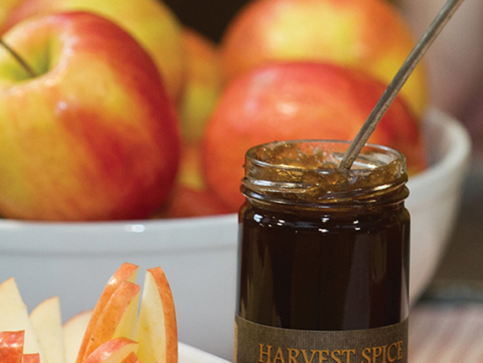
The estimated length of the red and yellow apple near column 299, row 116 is 8.0cm.
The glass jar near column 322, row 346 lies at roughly 74.0cm from the camera.
